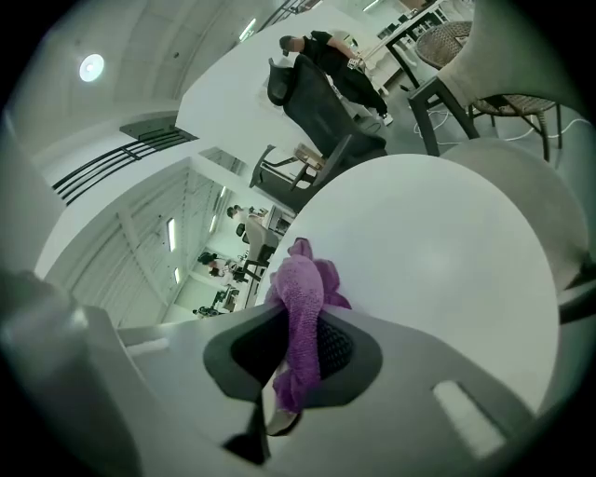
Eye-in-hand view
### Camera-to-purple cloth at [303, 298] range?
92 millimetres

### Work out whether the spot at [274, 161] or the spot at [363, 190] is the more distant one.
The spot at [274, 161]

### Is the spot at [400, 251] at less than 180 millimetres from the camera?
Yes

### does the spot at [374, 182] exceed 80 millimetres in distance from the camera
Yes

### For this image, is the camera closer to the spot at [318, 156] or not, when compared with the spot at [301, 160]?
No

### What's the depth of the spot at [195, 254] in this frame?
4279 millimetres

